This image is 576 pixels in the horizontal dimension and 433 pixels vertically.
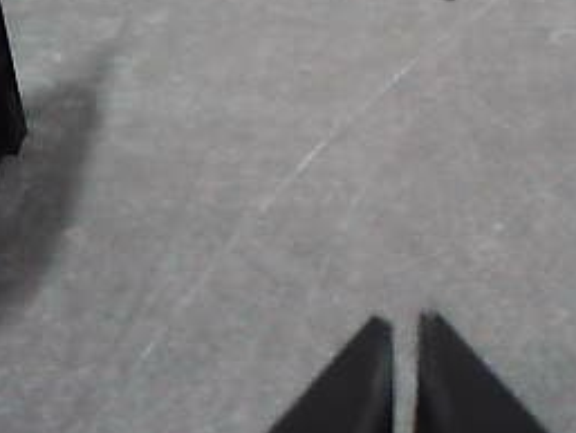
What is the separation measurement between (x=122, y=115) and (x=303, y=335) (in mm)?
130

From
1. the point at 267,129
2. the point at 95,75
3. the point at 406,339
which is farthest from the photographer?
the point at 95,75

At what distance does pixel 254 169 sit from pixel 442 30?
125 mm

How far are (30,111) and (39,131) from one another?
0.015 m

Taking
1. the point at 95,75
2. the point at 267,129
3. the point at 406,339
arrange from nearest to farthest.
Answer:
the point at 406,339
the point at 267,129
the point at 95,75

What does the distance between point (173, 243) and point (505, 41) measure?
178 millimetres

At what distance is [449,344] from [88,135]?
27.5 cm

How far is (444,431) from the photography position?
0.093 metres

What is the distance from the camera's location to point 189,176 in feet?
1.145

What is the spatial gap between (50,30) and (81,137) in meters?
0.082

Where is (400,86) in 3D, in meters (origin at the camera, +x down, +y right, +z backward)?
(-0.051, 0.043, -0.390)

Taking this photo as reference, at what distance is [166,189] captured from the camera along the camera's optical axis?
34.4cm

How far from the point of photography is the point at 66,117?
1.239ft

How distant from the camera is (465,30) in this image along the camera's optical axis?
0.425 metres

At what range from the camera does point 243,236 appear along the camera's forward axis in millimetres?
324

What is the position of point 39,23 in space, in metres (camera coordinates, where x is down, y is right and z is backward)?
(-0.081, -0.104, -0.432)

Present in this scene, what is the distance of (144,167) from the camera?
353 millimetres

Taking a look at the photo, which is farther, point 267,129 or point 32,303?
point 267,129

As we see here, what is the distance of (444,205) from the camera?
334 millimetres

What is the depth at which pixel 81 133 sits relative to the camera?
0.370m

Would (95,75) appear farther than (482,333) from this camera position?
Yes

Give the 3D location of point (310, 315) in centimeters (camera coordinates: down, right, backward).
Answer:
(2.8, 0.7, -29.7)
